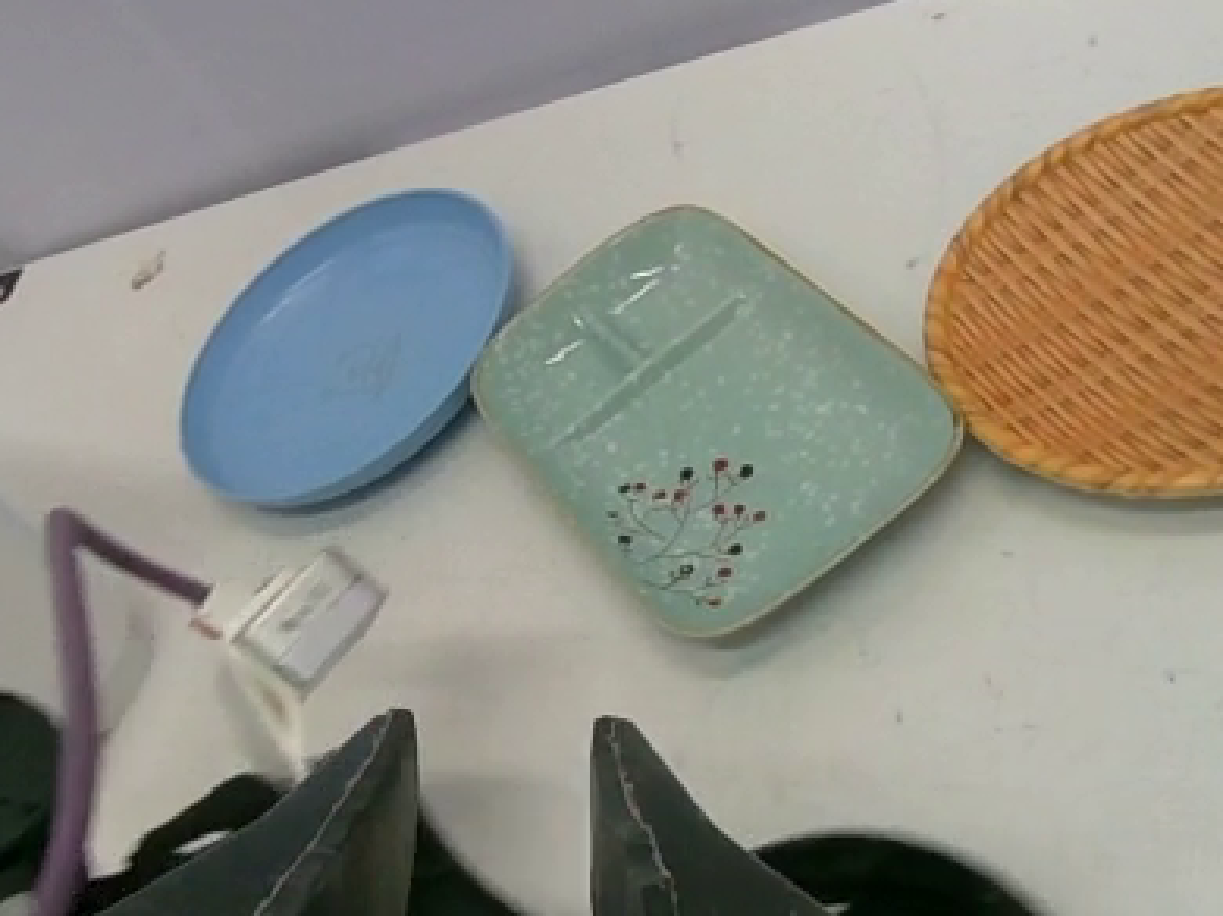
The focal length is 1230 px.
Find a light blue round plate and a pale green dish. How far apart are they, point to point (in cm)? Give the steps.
Light blue round plate: at (333, 371), depth ≈ 63.9 cm
Pale green dish: at (722, 431), depth ≈ 49.0 cm
Gap in the image plane ≈ 18.9 cm
Depth gap = 63.9 - 49.0 = 14.9 cm
Straight-line distance = √(gap in the image plane² + depth gap²) = √(18.9² + 14.9²) = 24.1 cm
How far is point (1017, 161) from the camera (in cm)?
50.1
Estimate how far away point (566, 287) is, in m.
0.556
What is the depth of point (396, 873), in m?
0.126
